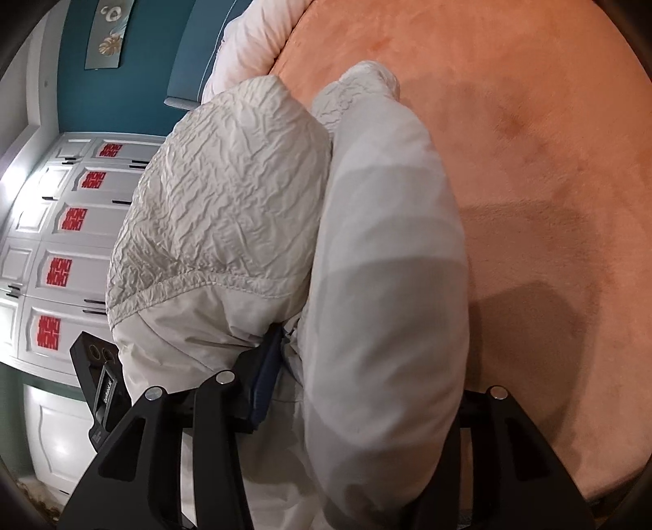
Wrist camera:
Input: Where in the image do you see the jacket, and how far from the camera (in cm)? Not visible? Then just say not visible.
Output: (x=228, y=196), 9.1 cm
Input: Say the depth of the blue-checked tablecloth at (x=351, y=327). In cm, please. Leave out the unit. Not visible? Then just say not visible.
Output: not visible
